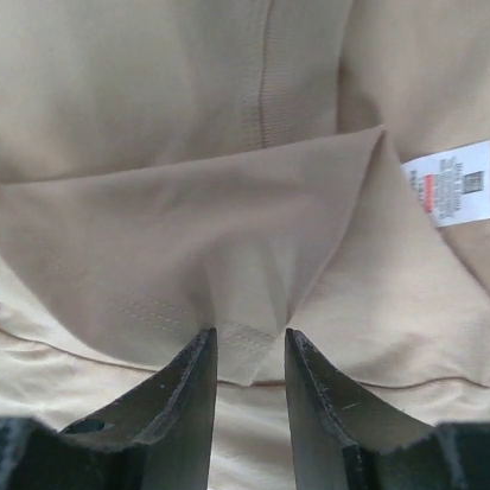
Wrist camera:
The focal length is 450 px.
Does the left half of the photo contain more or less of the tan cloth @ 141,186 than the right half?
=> more
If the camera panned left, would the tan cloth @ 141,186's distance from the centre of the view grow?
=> no
